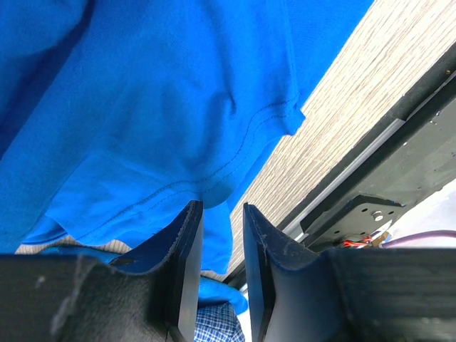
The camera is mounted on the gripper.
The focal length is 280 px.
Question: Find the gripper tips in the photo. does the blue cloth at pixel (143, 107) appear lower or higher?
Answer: Higher.

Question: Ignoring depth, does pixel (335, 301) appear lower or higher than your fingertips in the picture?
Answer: Lower.

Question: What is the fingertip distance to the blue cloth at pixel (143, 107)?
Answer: 6.4 centimetres.

